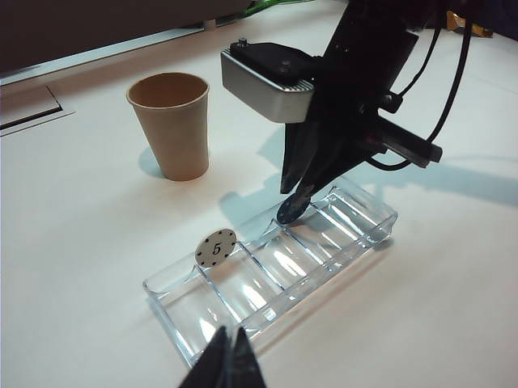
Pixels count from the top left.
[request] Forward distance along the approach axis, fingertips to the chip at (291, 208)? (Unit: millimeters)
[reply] 215
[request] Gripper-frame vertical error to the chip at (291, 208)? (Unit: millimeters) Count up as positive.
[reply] -90
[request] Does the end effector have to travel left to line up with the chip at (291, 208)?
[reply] no
